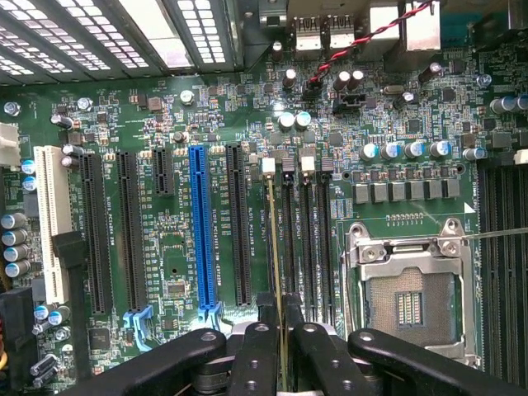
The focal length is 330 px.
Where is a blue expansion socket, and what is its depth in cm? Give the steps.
Position in the image: (197, 230)
Opposite edges: (196, 146), (209, 310)
Apparent size = sqrt((209 - 196)**2 + (310 - 146)**2) = 165 px
Real size ~ 9.1 cm
Distance from the camera = focal length * real size / apparent size = 330 * 9.1 / 165 = 18.2 cm
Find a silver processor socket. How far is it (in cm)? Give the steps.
Position in the image: (411, 296)
Opposite edges: (353, 297), (472, 289)
Apparent size = sqrt((472 - 353)**2 + (297 - 289)**2) = 119 px
Real size ~ 7.1 cm
Distance from the camera = focal length * real size / apparent size = 330 * 7.1 / 119 = 19.7 cm
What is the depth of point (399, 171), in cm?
18.8
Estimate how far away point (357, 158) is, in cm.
18.8
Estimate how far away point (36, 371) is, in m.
0.181
